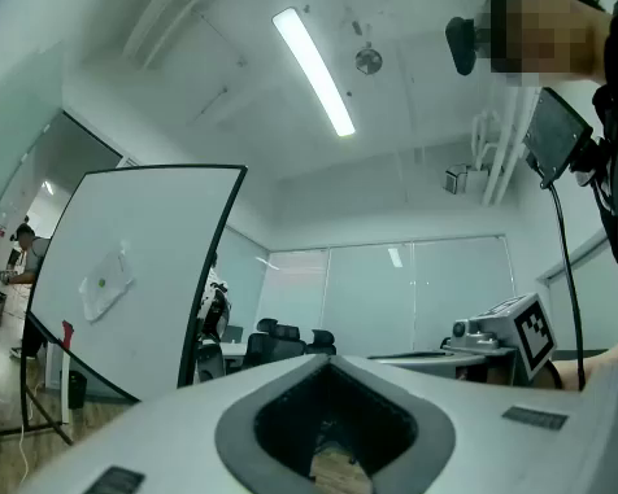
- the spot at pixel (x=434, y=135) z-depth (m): 2.1
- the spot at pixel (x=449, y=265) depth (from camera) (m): 1.9
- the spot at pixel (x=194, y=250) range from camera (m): 0.6
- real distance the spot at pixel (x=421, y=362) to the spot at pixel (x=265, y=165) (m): 3.6
